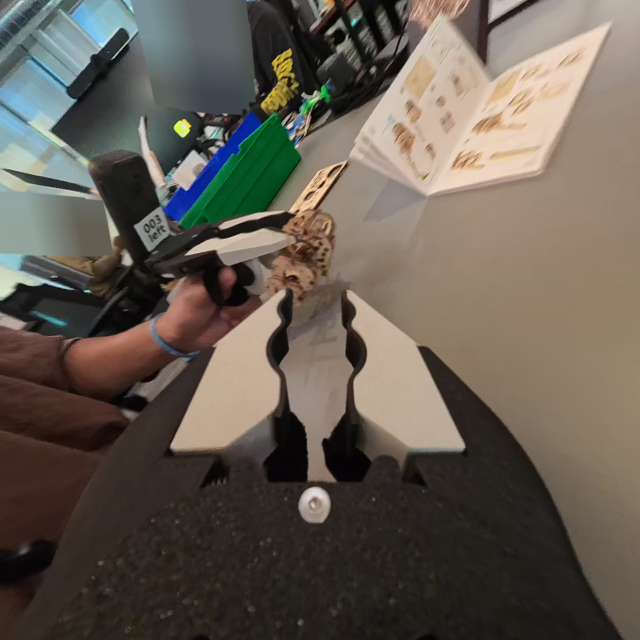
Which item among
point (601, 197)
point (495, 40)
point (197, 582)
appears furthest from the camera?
point (495, 40)

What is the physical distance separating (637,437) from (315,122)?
88.1cm

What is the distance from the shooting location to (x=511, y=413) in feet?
0.44

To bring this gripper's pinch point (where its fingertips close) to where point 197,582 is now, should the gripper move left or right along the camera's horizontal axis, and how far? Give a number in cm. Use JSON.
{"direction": "left", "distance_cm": 1.8}

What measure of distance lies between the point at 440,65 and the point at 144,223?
0.33 m

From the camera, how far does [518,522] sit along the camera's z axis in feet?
0.17

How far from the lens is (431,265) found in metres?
0.22

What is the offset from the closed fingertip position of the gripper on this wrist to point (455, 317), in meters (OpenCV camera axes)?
(0.092, 0.013, 0.029)

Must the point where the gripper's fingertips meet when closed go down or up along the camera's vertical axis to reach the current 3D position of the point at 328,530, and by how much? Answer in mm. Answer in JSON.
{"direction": "down", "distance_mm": 51}

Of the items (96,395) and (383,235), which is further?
(96,395)

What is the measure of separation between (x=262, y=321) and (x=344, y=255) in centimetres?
22.1

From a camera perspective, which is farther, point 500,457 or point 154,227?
point 154,227

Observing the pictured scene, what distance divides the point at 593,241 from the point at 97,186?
0.35 meters

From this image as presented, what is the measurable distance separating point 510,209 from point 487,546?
224 millimetres

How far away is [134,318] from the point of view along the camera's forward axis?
134.9 cm

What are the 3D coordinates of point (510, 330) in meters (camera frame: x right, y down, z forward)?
(0.111, 0.006, 0.156)

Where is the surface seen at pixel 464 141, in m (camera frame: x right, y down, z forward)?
(0.143, -0.177, 0.267)

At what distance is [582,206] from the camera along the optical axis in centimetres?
16.5

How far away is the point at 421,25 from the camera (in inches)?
13.15

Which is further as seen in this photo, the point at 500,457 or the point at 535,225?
the point at 535,225

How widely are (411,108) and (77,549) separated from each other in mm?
350

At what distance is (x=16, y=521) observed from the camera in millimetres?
219

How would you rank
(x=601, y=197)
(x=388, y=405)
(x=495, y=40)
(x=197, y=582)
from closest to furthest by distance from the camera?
(x=197, y=582) < (x=388, y=405) < (x=601, y=197) < (x=495, y=40)

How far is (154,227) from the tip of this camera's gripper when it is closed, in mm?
217

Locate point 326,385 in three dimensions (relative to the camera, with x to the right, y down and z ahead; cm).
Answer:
(0.5, 5.4, 22.4)

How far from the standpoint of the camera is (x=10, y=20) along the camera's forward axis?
282.1cm

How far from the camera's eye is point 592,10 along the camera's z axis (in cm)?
25.0
